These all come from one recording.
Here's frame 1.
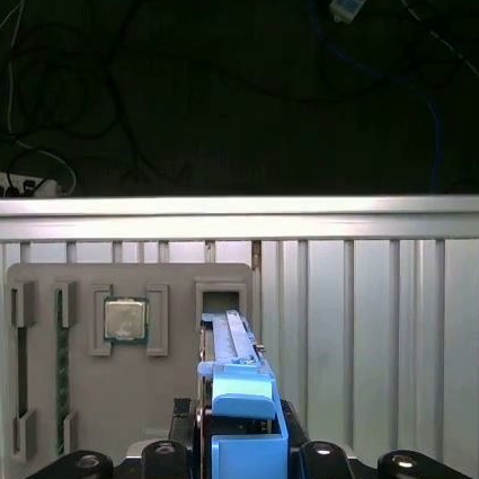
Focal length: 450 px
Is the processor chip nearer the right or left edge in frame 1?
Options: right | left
left
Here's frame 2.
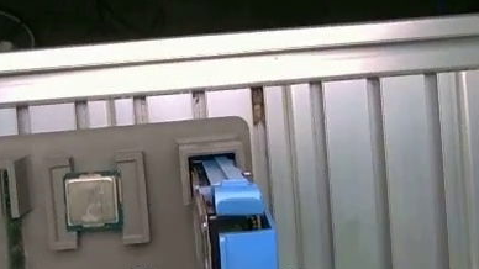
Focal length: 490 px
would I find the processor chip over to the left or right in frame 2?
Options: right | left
left
